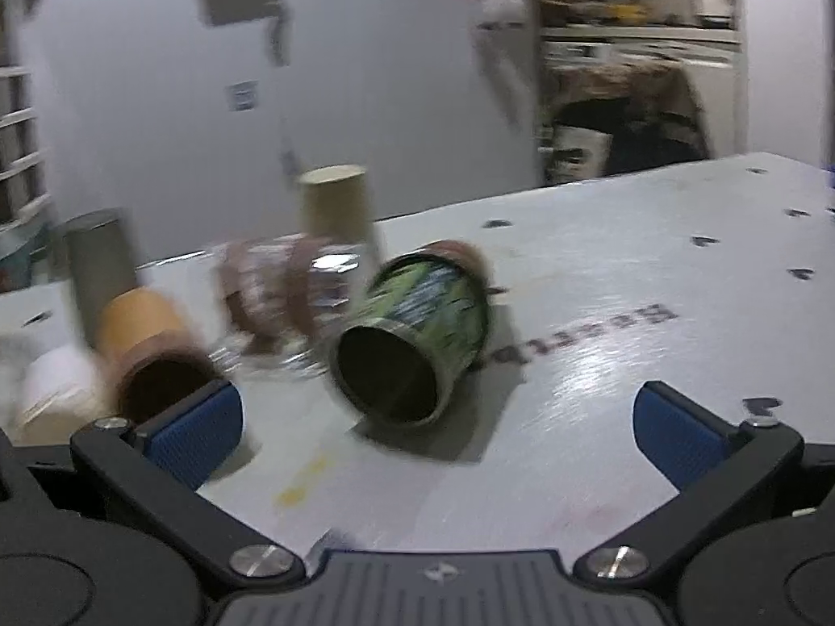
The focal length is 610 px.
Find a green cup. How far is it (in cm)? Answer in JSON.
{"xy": [420, 325], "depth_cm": 32.6}
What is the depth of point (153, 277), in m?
0.613
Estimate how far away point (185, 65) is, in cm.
114.7
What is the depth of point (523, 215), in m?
0.690
